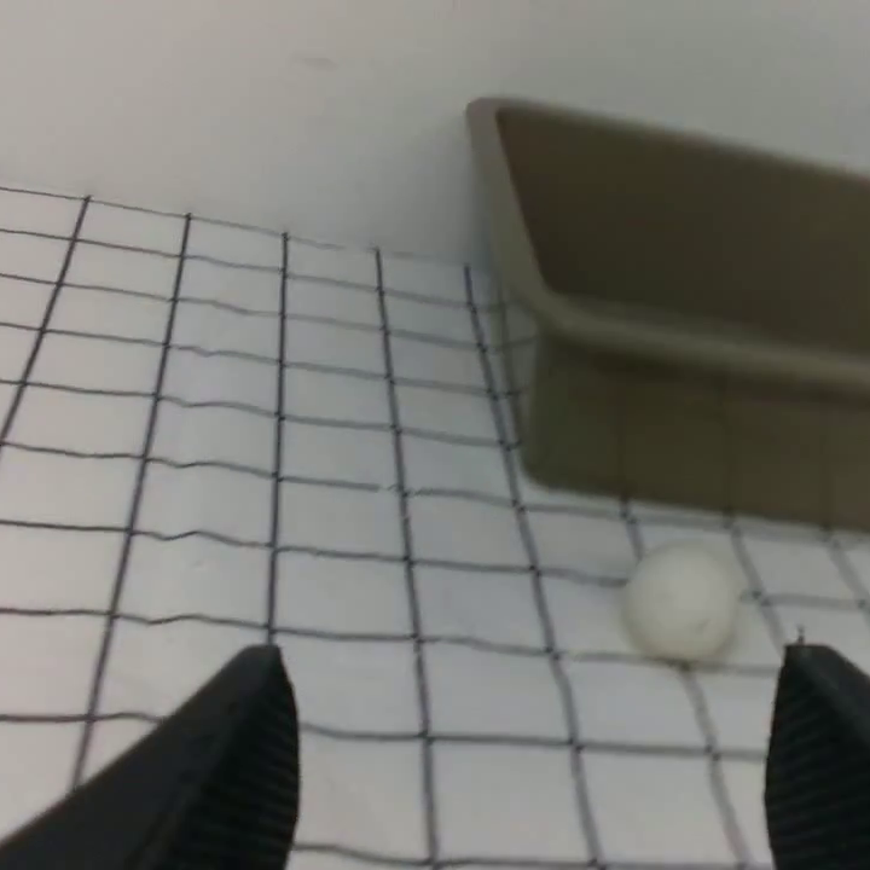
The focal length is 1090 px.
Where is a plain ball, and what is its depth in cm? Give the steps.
Position in the image: (684, 587)
Opposite edges: (667, 658), (693, 544)
Size in the image = sqrt((693 - 667)^2 + (658 - 544)^2) = 117 px
Physical size ≈ 4.1 cm
Distance from the camera = focal length * physical size / size in the image = 1090 * 4.1 / 117 = 38.2 cm
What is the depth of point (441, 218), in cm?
58.5
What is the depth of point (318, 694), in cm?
33.1
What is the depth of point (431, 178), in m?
0.57
